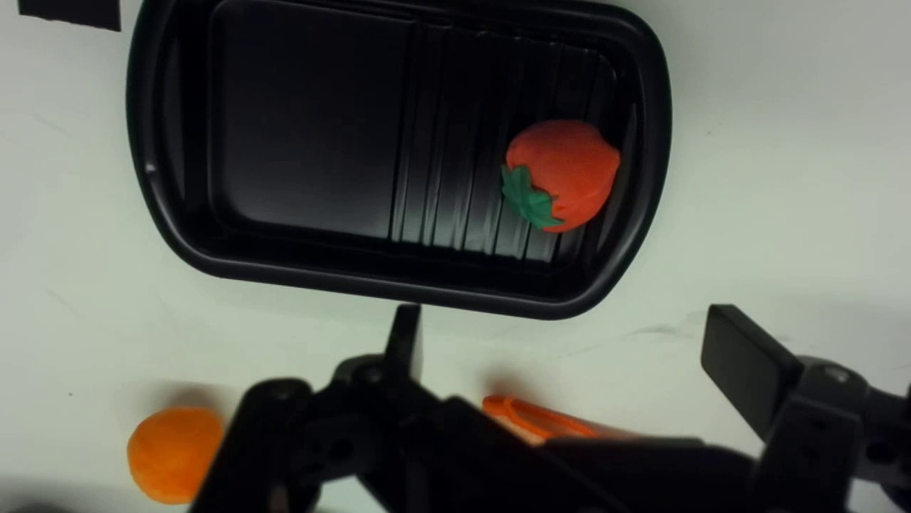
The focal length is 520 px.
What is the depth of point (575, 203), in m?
0.230
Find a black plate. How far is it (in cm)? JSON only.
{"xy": [327, 115], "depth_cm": 27.3}
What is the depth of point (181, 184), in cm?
26.9
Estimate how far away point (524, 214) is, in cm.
24.6
